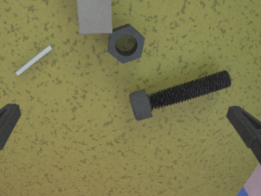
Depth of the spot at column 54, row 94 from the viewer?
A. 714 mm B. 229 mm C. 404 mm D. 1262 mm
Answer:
B
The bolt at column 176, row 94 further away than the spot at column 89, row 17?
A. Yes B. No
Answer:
A
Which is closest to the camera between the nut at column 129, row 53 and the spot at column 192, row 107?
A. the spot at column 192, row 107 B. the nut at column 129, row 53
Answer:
B
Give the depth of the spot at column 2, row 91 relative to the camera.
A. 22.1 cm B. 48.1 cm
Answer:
A
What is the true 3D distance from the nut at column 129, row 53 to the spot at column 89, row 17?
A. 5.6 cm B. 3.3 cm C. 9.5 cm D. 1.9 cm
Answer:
A
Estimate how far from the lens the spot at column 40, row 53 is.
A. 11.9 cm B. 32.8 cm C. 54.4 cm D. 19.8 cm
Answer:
D
